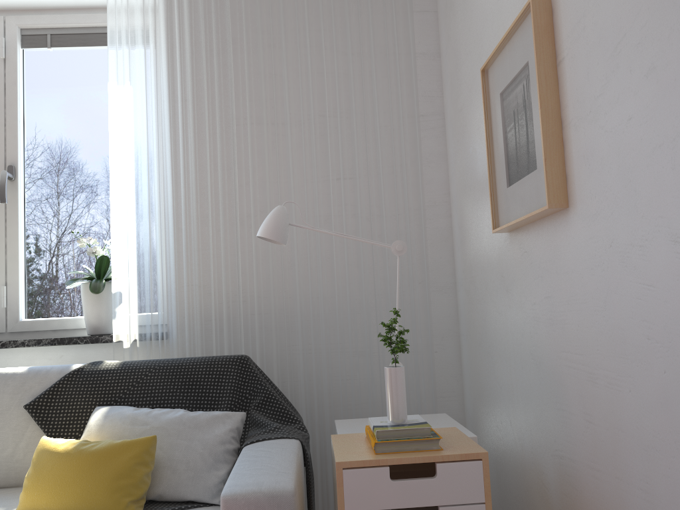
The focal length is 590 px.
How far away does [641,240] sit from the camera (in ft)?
3.60

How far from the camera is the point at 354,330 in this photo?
239 cm

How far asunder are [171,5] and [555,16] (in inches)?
65.1

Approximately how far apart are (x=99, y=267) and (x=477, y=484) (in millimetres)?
1812

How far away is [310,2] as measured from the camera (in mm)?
2497

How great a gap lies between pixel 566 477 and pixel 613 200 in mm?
720

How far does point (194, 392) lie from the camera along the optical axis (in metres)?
2.03

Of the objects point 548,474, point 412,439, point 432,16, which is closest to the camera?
point 412,439

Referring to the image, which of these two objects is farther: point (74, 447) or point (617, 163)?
point (74, 447)

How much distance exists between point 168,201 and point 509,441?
1.57 metres

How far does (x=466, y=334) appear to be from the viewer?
2.36 m

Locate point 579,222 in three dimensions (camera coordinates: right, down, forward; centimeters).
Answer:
(55, -10, 134)

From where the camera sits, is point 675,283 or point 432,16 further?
point 432,16

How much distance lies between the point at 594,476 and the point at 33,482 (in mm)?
1447

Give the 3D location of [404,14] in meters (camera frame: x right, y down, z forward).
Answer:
(0.27, -1.06, 2.48)

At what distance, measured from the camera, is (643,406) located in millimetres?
1116

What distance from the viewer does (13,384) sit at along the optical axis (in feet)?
6.66

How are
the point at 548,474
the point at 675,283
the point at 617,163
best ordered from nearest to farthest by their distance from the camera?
the point at 675,283
the point at 617,163
the point at 548,474

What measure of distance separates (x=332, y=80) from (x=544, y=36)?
1.17 meters

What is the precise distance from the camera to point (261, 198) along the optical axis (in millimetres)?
2390

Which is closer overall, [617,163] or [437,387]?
[617,163]

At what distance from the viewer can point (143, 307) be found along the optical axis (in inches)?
92.0

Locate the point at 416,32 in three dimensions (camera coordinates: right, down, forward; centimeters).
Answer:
(34, -102, 257)
